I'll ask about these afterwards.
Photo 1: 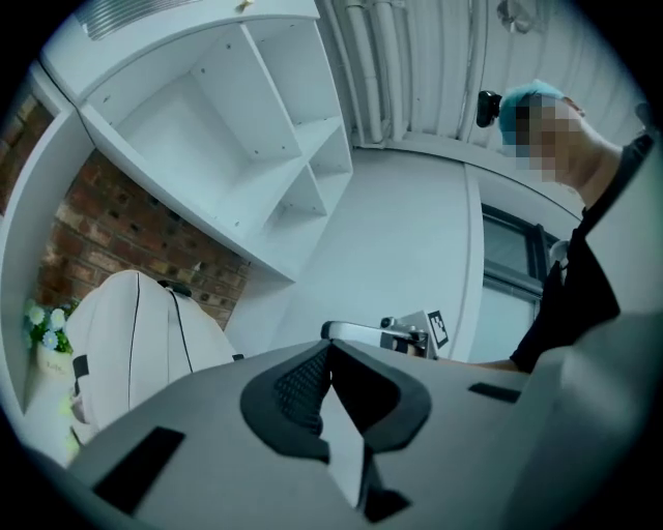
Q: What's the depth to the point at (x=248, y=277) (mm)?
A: 734 millimeters
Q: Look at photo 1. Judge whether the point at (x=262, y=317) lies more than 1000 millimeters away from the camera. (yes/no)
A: No
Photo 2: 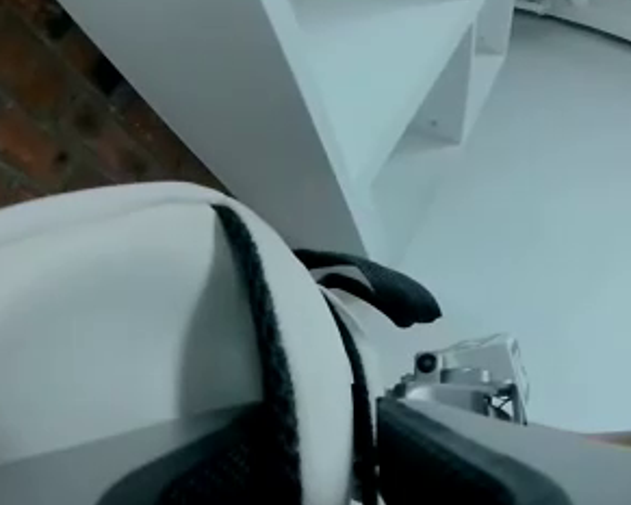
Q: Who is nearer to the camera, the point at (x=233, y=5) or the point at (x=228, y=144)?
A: The point at (x=233, y=5)
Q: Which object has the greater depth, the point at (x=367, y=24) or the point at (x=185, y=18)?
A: The point at (x=367, y=24)
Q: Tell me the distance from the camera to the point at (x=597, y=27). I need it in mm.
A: 906 millimeters
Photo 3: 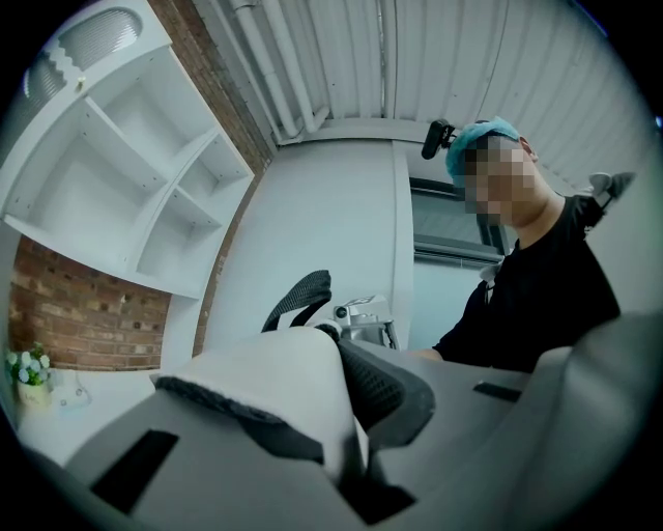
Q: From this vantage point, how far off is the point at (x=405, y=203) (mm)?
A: 845 millimeters
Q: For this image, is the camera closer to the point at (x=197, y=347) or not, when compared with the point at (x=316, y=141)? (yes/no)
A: Yes
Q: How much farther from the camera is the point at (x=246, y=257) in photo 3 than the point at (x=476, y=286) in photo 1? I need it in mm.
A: 251 millimeters
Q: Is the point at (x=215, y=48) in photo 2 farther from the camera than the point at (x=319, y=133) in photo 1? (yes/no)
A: No
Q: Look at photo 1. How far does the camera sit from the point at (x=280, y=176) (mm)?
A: 395 millimeters
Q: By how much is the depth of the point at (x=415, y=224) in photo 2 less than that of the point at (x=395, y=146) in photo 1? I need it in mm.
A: 626 millimeters
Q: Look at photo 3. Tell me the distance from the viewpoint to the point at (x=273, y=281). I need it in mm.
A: 828 millimeters
